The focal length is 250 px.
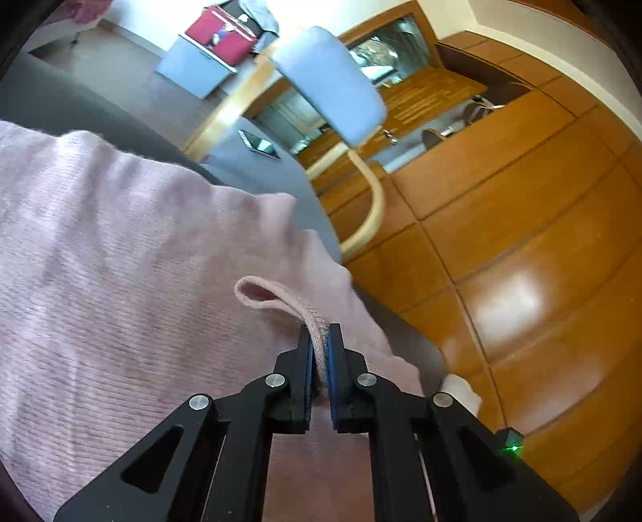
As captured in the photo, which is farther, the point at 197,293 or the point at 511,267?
the point at 511,267

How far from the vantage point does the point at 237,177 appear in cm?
43.7

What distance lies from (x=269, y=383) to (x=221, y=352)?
56mm

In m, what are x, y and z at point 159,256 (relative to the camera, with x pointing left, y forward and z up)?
(0.090, 0.121, 0.006)

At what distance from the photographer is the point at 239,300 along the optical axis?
14.4 cm

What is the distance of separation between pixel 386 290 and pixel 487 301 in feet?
1.59

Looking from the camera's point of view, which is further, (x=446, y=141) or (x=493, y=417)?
(x=446, y=141)

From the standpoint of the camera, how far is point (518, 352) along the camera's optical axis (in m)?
0.65

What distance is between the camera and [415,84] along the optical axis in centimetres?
179.2

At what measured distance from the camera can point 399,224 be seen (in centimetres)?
120.3

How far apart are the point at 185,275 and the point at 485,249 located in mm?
1080

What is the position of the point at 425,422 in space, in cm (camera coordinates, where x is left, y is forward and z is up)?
(-3.4, 6.1, -4.8)

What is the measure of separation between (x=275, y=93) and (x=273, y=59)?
1.74 meters

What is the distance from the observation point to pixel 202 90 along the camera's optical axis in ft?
4.39

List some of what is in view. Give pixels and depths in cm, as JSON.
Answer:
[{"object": "pink knitted sweater", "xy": [120, 281], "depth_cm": 9.7}, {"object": "blue-cushioned armchair", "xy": [333, 92], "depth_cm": 65.9}]

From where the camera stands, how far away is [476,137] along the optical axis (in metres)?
0.98

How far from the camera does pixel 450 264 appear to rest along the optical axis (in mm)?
965

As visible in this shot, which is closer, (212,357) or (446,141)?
(212,357)
